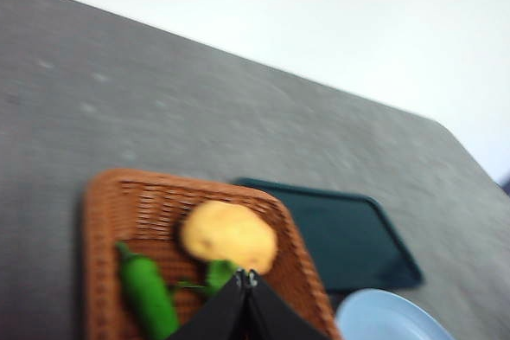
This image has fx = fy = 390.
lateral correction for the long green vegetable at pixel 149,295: left
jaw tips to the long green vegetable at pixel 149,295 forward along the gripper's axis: 144 mm
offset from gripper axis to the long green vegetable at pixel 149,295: 73 mm to the left / 94 mm down
